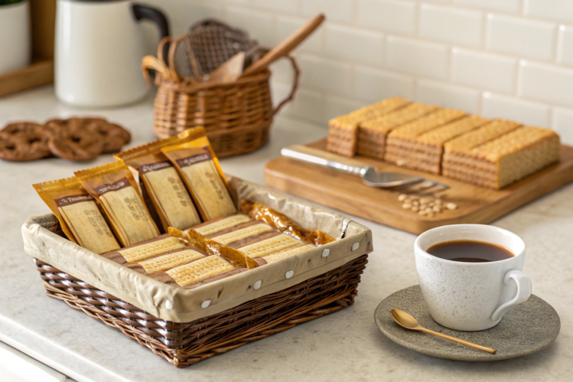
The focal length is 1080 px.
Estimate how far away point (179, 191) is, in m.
1.087
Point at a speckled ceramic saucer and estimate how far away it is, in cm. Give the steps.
Location: (501, 336)
Opposite edges: (376, 323), (556, 335)
Size in pixels = sqrt((556 - 376)^2 + (335 - 323)^2) = 180 px
Actual size: about 15.5 cm
Depth = focal length * actual size / size in pixels = 1080 * 15.5 / 180 = 93.0 cm
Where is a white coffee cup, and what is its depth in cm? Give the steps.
Location: (471, 280)
Opposite edges: (416, 268), (530, 288)
Size in pixels = sqrt((530 - 416)^2 + (288 - 268)^2) = 116 px
Actual size: about 9.8 cm
Depth = focal length * actual size / size in pixels = 1080 * 9.8 / 116 = 91.2 cm
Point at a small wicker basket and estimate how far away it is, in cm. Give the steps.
Location: (215, 104)
Opposite edges: (144, 74), (272, 117)
Size in pixels = sqrt((272 - 144)^2 + (117 - 74)^2) = 135 px
Actual size: about 17.5 cm
Depth = focal length * actual size / size in pixels = 1080 * 17.5 / 135 = 140.0 cm
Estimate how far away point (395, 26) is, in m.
1.489
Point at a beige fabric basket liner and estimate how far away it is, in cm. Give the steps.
Location: (211, 291)
Opposite edges: (30, 254), (371, 248)
Size in pixels = sqrt((371 - 30)^2 + (254 - 248)^2) = 341 px
Actual size: about 29.0 cm
Depth = focal length * actual size / size in pixels = 1080 * 29.0 / 341 = 91.8 cm
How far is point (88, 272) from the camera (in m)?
0.922
